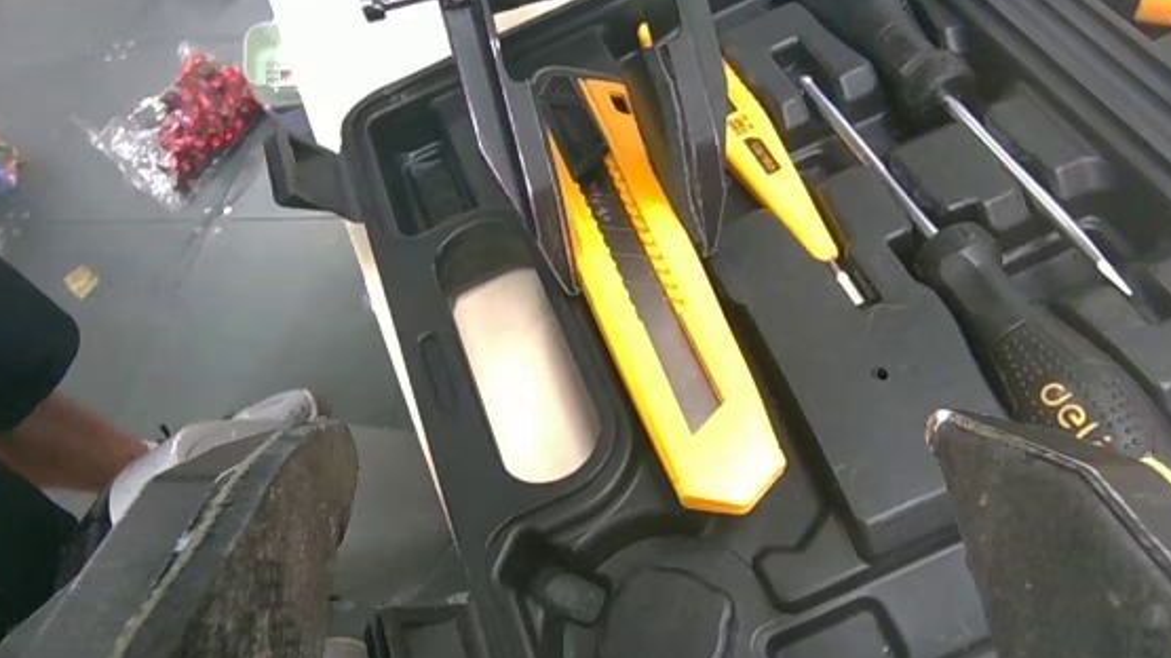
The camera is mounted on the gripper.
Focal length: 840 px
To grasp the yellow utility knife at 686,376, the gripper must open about 2.8 centimeters.
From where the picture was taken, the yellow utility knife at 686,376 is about 18.8 centimeters away.
